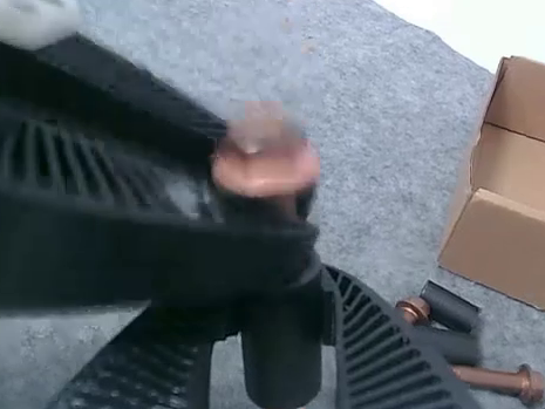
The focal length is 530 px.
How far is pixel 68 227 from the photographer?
0.078 m

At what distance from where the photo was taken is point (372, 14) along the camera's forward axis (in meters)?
0.568

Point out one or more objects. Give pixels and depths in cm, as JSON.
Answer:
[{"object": "black sleeve", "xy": [280, 345], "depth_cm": 12.4}]

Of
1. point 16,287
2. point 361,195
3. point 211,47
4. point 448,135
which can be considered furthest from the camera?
point 211,47

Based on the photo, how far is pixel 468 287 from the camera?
1.072 ft

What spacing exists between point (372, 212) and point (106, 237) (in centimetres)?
29.4

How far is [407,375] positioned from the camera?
3.56 inches

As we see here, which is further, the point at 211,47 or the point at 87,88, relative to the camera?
the point at 211,47

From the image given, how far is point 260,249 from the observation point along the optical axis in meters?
0.107

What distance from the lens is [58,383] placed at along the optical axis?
26.0 cm

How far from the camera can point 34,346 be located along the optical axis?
270mm

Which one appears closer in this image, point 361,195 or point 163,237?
point 163,237

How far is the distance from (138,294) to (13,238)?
0.074 feet

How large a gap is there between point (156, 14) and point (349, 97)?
0.204 metres

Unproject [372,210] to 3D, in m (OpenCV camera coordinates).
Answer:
(0.069, 0.004, 0.363)

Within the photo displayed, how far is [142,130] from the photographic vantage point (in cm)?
10.9

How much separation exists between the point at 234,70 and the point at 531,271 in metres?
0.286

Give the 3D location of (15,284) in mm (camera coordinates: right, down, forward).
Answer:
(-35, 11, 76)
